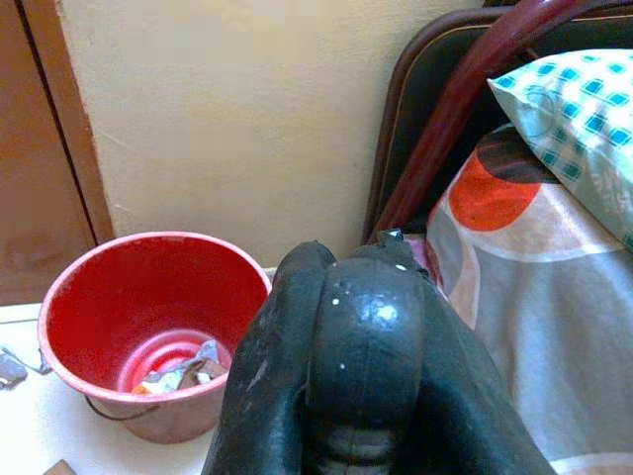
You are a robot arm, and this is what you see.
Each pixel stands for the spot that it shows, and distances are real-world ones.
How far is it from the spot at <390, 138> over to the spot at <101, 16>?
39.5 centimetres
How far is it from the spot at <293, 209> over to the spot at <257, 59>?
28.7 centimetres
How far is it from the spot at <175, 61> over to the spot at <582, 333>?
54.6 centimetres
Who's farther from the camera here, the spot at <390, 138> or the spot at <582, 333>?
the spot at <390, 138>
The spot at <257, 59> is less than 30 centimetres from camera, true?
no
Range to the spot at <398, 107>?
56.2 centimetres
